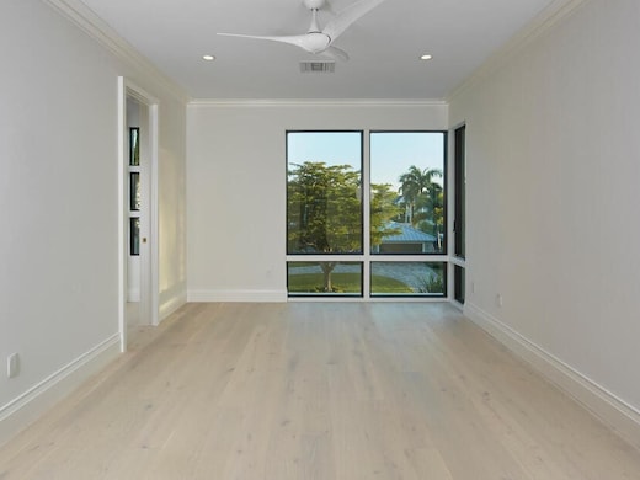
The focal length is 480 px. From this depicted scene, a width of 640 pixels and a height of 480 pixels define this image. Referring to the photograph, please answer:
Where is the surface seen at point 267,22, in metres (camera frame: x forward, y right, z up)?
(3.56, -0.38, 1.59)

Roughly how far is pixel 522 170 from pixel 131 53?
3417 millimetres

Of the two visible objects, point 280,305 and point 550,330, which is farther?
point 280,305

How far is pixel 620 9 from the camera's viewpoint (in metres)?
2.64

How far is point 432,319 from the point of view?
17.2 feet

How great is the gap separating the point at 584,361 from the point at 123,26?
13.0 feet

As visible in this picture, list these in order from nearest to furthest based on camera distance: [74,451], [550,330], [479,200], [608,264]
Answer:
[74,451] → [608,264] → [550,330] → [479,200]

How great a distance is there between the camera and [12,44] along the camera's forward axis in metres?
2.60

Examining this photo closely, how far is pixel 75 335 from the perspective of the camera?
3262 mm

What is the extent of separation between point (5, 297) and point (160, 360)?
1497 mm

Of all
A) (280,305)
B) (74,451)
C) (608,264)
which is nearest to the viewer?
(74,451)

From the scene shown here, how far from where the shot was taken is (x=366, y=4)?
8.98 ft

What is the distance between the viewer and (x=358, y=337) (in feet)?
14.7

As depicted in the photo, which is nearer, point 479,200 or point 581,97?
point 581,97

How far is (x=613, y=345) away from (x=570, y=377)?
0.51 m

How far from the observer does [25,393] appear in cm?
265

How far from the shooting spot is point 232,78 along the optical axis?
5061 millimetres

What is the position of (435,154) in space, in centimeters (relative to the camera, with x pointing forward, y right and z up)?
(634, 151, 112)

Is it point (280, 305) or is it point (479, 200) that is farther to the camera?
point (280, 305)

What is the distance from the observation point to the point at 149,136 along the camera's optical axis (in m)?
4.93

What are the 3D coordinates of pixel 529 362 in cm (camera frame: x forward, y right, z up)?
(370, 162, -95)

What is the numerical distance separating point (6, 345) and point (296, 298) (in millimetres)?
4059

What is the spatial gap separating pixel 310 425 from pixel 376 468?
545 millimetres
